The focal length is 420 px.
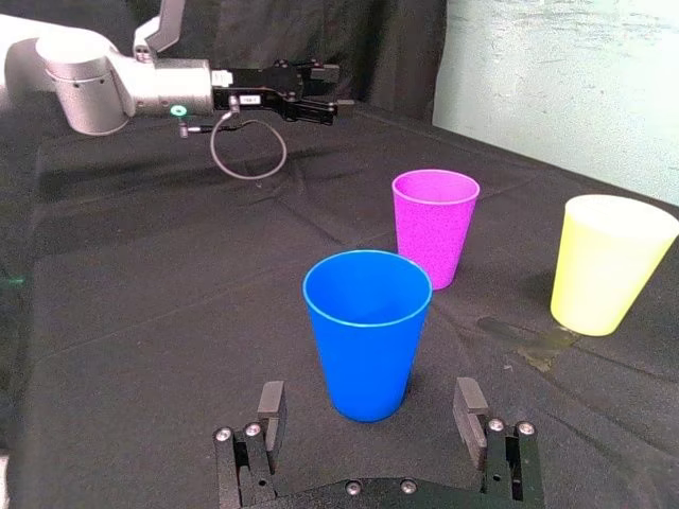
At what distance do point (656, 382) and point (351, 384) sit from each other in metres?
0.193

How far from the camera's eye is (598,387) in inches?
9.91

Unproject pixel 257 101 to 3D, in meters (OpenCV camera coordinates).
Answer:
(-0.092, -0.171, 0.444)

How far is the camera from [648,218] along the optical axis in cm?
27.0

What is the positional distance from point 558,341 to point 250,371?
209 millimetres

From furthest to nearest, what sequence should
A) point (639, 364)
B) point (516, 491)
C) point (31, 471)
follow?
point (639, 364)
point (31, 471)
point (516, 491)

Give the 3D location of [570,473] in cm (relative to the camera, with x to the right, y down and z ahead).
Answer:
(11.4, 10.7, 20.8)

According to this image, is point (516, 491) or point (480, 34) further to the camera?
point (480, 34)

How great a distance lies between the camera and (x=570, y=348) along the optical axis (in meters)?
0.279

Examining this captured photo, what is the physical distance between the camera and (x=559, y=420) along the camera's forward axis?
0.233 m

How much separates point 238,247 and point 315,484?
246 millimetres

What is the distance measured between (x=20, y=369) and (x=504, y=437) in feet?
0.998

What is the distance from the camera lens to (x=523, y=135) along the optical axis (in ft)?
2.884

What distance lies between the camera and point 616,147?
0.726 meters

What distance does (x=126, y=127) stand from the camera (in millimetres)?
748

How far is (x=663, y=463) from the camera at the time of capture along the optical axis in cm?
21.1

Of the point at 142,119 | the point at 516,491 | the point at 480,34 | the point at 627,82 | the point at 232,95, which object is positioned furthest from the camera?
the point at 480,34

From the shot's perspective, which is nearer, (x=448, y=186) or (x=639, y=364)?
(x=639, y=364)

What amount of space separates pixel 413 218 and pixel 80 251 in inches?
12.66

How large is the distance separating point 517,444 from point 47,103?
91.9 cm

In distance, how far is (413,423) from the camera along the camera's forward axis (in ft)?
0.772

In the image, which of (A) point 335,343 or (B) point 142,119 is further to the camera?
(B) point 142,119

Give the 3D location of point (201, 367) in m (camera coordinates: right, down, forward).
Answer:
(-0.094, 0.070, 0.274)
